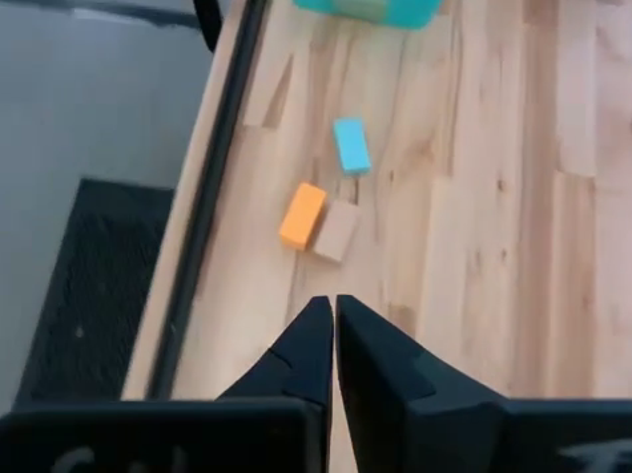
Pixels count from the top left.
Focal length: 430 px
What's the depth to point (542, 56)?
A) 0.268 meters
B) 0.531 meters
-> B
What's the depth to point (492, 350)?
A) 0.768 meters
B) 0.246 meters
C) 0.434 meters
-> C
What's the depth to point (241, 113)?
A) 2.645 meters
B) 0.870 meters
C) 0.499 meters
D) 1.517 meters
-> C
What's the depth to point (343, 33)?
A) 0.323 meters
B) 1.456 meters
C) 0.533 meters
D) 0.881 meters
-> C
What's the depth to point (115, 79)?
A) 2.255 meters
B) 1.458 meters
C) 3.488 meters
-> B
